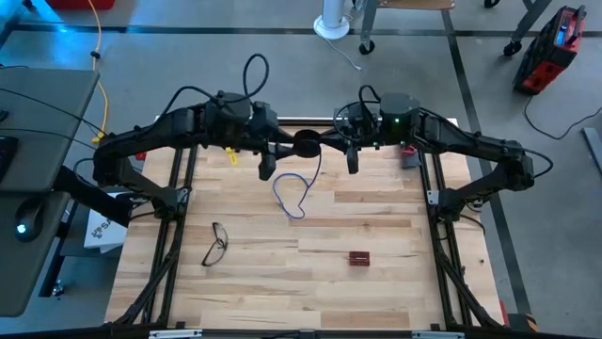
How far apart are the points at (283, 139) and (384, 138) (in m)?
0.232
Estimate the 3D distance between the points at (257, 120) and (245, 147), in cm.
6.5
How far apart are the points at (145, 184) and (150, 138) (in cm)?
26.6
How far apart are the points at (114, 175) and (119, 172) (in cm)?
3.1
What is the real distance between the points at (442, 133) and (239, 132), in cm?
42.6
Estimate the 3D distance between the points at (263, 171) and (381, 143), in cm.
26.9
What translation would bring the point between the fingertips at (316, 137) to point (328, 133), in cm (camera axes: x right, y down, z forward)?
2.8, -0.8, -1.2
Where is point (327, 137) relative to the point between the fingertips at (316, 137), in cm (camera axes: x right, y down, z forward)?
2.5, 0.4, -2.1
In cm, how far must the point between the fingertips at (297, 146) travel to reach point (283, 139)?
3.7
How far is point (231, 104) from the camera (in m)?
0.555
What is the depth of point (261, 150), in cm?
66.2
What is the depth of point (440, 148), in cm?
63.9
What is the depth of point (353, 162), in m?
0.630
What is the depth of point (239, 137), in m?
0.627
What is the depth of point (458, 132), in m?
0.642
